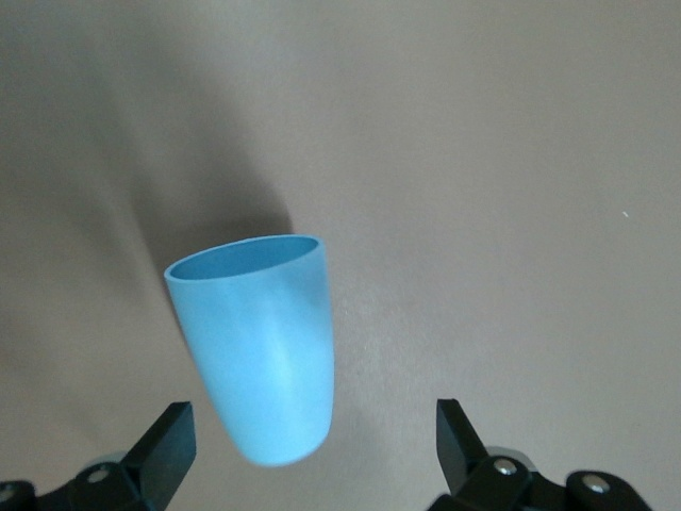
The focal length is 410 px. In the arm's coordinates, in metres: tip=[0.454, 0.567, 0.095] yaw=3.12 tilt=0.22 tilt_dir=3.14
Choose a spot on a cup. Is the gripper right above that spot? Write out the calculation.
Cup: at (251, 302)
Where the gripper would land: (307, 383)
Error right in the picture ≈ -0.024 m
Error up in the picture ≈ 0.040 m
Picture right, in the arm's axes = (cos(yaw), sin(yaw)) = (cos(3.12), sin(3.12)) = (-1.000, 0.022)
Picture up, in the arm's axes = (-sin(yaw), cos(yaw)) = (-0.022, -1.000)
Move = error right · picture right + error up · picture up = -0.024 · (-1.000, 0.022) + 0.040 · (-0.022, -1.000) = (0.023, -0.041) m
Target = tip + move = (0.454, 0.567) + (0.023, -0.041) = (0.477, 0.526) m
Distance to move = √(0.023² + (-0.041)²) = 0.047 m
Lined up (within 0.02 m)? 0.047 ≥ 0.02, so no
